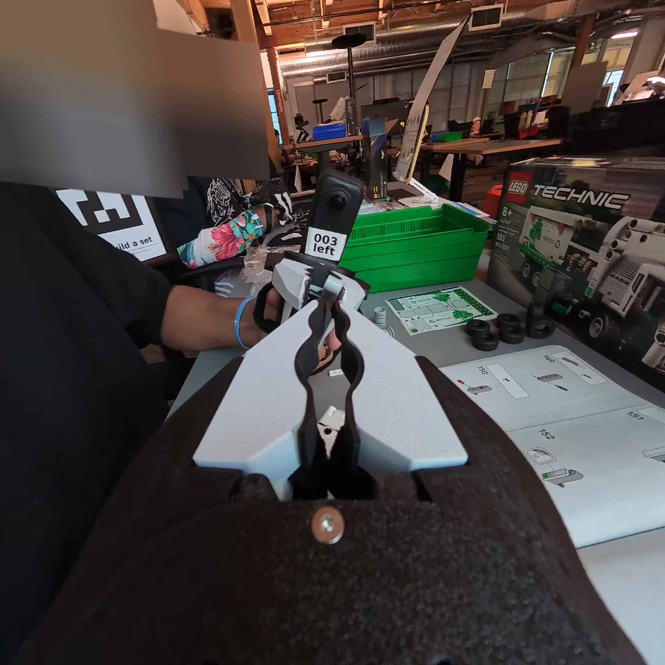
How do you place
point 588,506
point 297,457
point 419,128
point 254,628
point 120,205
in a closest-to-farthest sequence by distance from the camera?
1. point 254,628
2. point 297,457
3. point 588,506
4. point 120,205
5. point 419,128

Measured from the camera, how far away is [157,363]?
1.575 feet

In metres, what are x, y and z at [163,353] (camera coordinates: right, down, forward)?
(-0.301, 0.037, 0.496)

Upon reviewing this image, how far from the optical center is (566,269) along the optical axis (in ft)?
1.157

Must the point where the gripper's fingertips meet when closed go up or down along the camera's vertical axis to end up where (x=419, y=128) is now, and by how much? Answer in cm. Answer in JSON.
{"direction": "up", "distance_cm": 67.6}

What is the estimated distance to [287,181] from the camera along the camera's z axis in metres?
3.108

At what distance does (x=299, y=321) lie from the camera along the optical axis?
11.4 cm

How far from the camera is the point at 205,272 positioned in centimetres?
98.4

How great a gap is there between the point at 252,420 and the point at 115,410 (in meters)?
0.307

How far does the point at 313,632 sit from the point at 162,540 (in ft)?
0.093

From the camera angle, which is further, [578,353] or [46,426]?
[578,353]

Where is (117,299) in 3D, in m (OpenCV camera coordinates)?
(-0.264, -0.040, 0.342)

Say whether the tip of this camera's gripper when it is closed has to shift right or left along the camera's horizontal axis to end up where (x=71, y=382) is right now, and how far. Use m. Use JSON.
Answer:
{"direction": "left", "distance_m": 0.236}

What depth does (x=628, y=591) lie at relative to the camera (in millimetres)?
159

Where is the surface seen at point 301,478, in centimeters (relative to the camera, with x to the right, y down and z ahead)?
(-1.3, 6.4, 12.2)

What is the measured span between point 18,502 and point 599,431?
0.451 m

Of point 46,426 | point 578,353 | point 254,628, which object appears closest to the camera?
point 254,628

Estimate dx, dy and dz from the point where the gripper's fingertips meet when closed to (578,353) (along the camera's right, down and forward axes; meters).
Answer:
(0.300, 0.040, 0.188)

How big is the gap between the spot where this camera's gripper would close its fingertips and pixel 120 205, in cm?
59.9

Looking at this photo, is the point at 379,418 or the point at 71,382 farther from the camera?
the point at 71,382

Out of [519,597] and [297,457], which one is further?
[297,457]

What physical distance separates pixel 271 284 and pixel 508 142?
3842 millimetres

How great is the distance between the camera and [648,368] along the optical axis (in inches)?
11.31

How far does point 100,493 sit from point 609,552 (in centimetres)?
39.4

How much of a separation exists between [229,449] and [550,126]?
5809 mm

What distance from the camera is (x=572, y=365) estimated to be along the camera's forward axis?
1.050 ft

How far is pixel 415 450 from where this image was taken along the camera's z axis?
66mm
